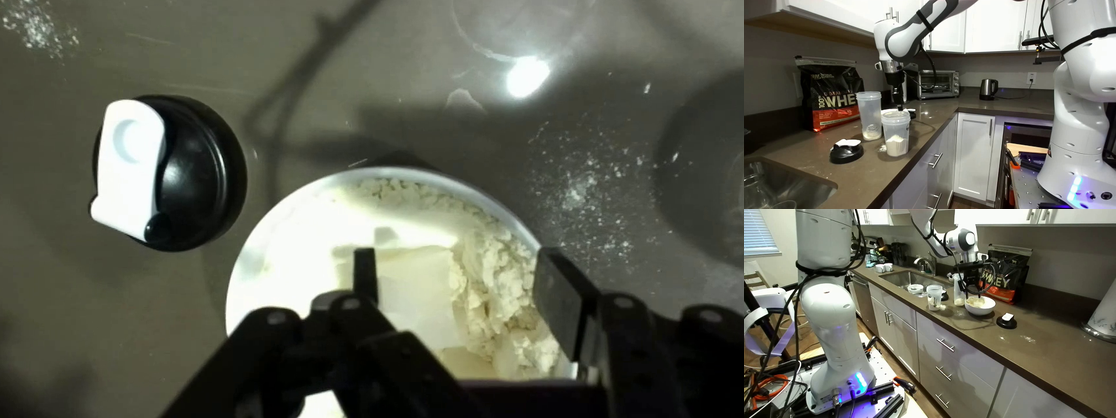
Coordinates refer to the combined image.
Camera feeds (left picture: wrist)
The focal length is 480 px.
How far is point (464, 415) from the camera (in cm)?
7.6
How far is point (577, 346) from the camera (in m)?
0.135
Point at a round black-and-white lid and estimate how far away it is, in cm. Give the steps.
Pixel: (175, 172)
Opposite edges: (163, 251), (175, 97)
Apparent span = sqrt((175 - 163)^2 + (251 - 97)^2) = 154 px
Real span ≈ 9.1 cm
Depth = focal length * real span / apparent span = 480 * 9.1 / 154 = 28.4 cm
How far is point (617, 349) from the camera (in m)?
0.097
